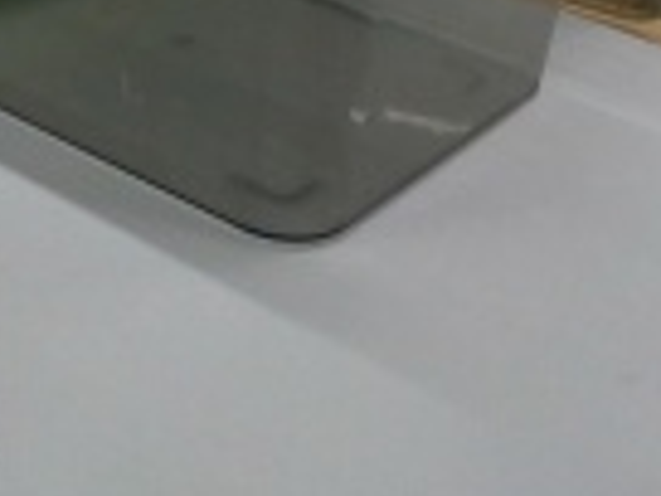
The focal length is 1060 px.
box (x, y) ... (313, 70)
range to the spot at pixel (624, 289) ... 29.0 centimeters
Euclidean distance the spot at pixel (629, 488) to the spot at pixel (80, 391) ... 11.9 centimeters
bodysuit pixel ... not in view
